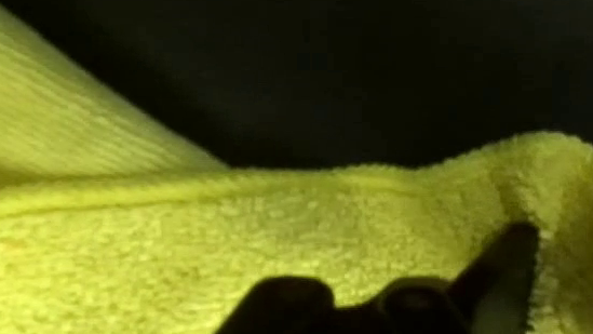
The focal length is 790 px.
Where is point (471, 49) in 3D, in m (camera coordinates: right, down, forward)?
(0.038, -0.026, 0.169)

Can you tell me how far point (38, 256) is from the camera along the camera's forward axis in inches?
6.85

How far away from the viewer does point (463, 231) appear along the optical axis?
161 millimetres

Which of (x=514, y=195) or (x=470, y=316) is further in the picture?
(x=514, y=195)

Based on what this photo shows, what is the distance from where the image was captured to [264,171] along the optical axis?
0.561ft

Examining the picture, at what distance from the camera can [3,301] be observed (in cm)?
17.5

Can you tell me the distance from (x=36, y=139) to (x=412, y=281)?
3.55 inches

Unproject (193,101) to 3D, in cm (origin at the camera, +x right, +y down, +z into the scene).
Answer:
(-2.2, -1.5, 17.9)

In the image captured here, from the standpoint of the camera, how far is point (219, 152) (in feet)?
0.595

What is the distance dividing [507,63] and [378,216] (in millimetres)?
44

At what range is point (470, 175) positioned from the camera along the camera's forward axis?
0.162 meters

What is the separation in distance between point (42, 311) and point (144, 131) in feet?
0.140

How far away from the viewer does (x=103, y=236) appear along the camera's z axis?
0.567 ft

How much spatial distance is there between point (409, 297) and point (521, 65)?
68 millimetres

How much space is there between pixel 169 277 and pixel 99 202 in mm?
21

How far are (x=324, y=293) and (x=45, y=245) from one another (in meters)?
0.073

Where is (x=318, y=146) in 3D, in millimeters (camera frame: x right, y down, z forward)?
(5, -5, 178)

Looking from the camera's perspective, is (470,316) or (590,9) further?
(590,9)

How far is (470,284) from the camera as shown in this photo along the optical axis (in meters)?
0.135

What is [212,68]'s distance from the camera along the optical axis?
17.7cm

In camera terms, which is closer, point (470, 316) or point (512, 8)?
point (470, 316)
